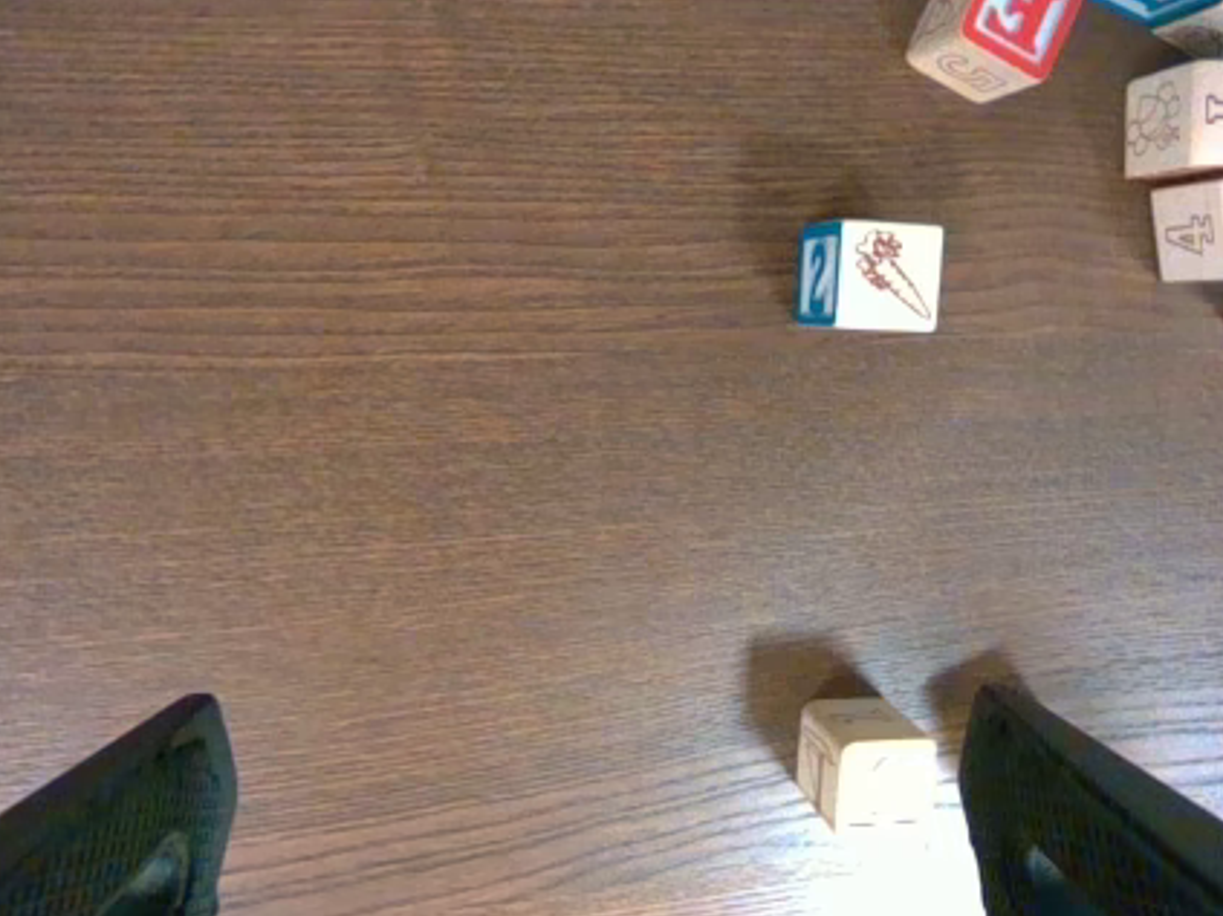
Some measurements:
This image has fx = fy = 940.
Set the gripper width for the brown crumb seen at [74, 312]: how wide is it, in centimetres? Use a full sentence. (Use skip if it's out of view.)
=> skip
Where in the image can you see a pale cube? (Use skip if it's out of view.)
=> [868, 761]
